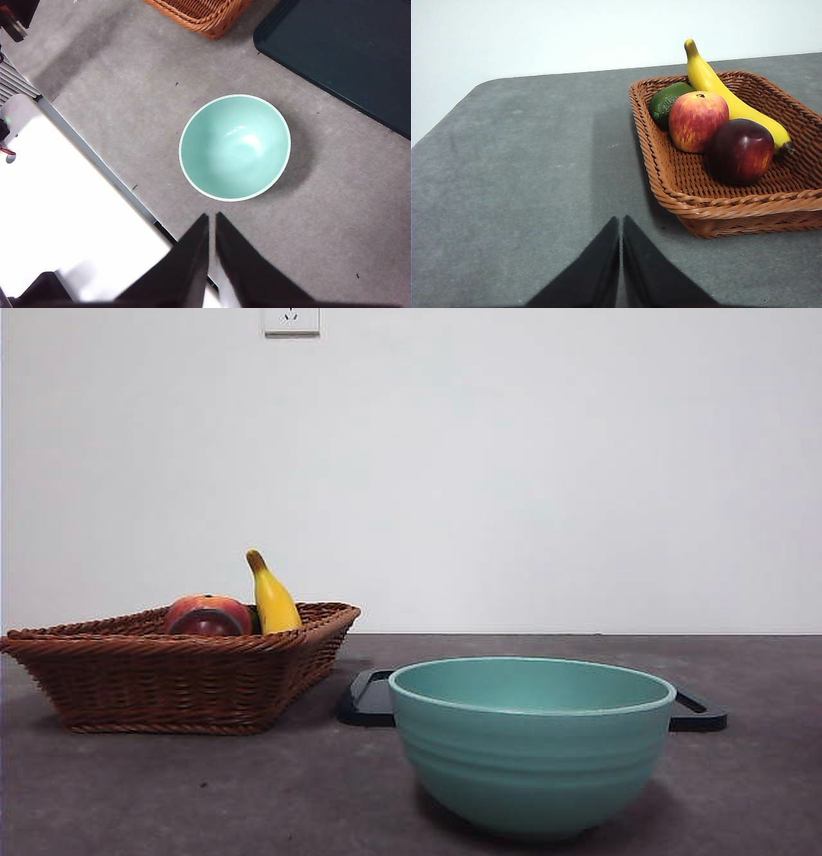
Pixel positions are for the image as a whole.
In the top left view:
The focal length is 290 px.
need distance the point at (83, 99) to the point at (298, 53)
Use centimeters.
The distance is about 32.8 centimeters.

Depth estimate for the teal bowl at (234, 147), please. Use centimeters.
About 35.8 centimeters.

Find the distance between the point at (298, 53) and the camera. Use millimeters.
Roughly 378 millimeters.

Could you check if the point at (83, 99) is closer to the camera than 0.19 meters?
No

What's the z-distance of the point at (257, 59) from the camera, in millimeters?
Somewhere near 396 millimeters.

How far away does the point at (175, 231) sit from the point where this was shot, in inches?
The depth is 13.8 inches.

